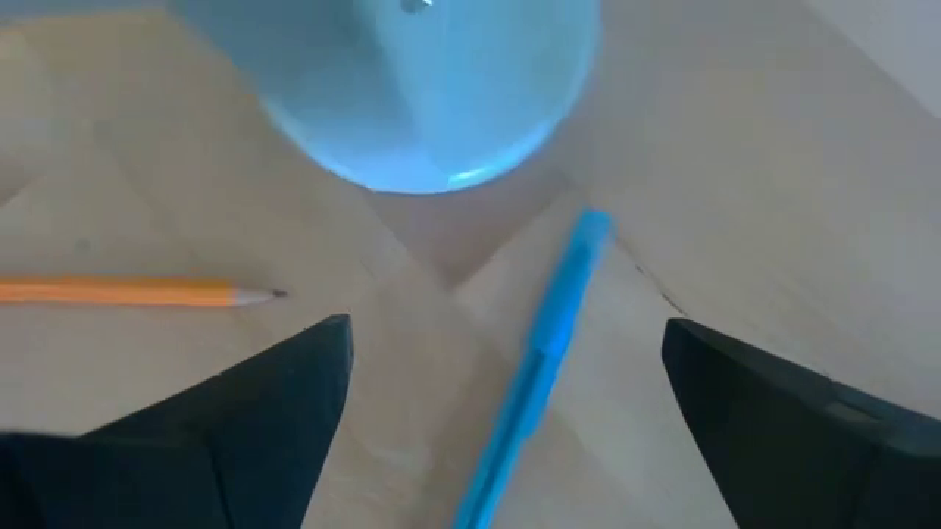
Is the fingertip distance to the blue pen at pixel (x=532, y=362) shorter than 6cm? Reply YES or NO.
YES.

